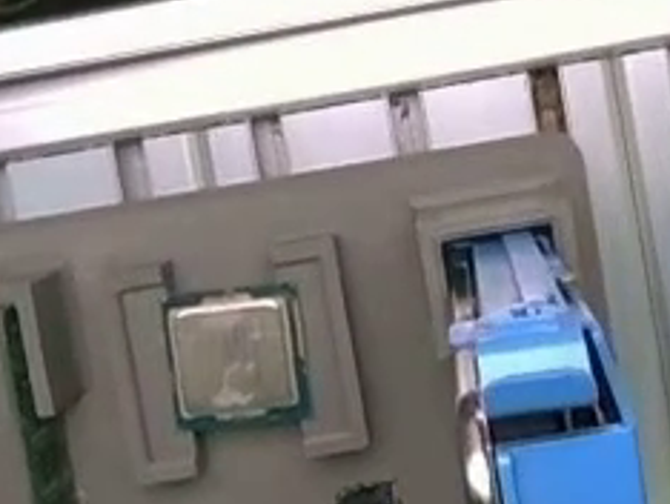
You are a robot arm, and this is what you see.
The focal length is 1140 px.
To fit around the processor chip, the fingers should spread 3.3 centimeters.
